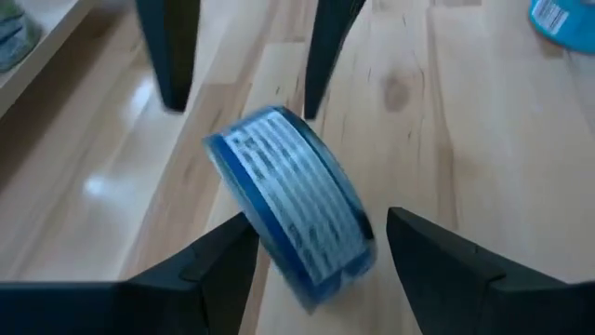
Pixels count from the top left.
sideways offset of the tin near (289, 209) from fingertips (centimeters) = left by 1.3
